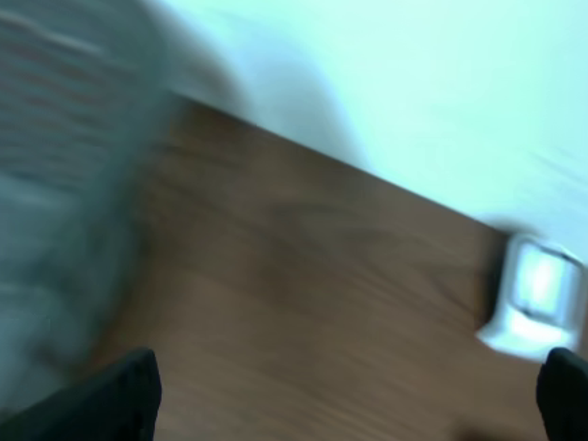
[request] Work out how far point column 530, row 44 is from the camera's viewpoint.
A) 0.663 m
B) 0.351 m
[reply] B) 0.351 m
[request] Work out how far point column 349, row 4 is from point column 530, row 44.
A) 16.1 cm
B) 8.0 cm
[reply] A) 16.1 cm
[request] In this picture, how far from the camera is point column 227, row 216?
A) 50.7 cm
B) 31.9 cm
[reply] A) 50.7 cm
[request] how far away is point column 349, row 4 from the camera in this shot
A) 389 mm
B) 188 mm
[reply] A) 389 mm
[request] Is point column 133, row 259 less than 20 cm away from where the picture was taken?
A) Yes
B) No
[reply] B) No
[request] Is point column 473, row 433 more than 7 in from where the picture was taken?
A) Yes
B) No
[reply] A) Yes
